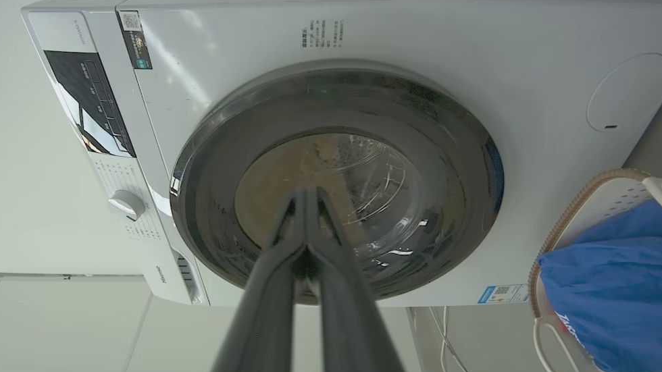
Operator: Ranking the spot at [16, 94] and the door at [446, 140] by distance from the camera, which comes out farther?
Robot: spot at [16, 94]
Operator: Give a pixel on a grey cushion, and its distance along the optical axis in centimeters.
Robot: not in the image
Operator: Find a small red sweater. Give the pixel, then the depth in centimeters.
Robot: no small red sweater in view
